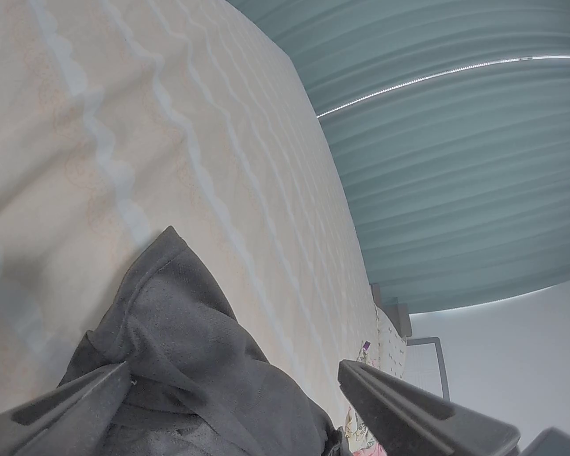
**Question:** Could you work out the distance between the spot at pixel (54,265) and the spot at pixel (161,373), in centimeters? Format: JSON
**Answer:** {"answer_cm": 7.5}

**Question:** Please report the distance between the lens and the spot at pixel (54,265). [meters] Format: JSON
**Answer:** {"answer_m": 0.067}

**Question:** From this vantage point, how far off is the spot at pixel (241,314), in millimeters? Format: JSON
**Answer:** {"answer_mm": 188}

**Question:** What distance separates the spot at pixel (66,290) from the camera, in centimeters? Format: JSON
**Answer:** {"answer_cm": 6.9}

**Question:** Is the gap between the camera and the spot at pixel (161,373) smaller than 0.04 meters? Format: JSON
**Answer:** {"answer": false}

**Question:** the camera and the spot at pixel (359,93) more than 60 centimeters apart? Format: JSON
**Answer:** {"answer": true}

